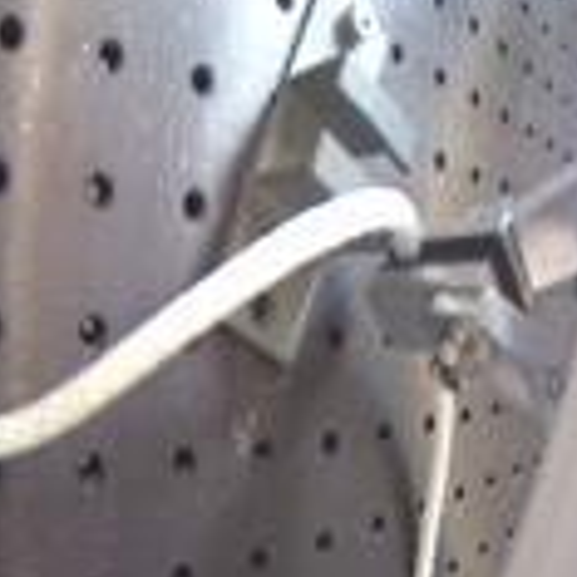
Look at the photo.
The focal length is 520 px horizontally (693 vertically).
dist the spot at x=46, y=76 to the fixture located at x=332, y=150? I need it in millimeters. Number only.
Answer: 66
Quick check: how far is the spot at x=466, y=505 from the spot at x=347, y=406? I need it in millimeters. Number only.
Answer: 83
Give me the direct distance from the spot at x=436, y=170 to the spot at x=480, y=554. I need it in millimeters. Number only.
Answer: 134
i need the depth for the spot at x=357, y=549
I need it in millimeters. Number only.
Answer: 165
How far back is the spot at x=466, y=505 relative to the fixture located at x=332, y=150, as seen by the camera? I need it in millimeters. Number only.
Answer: 88
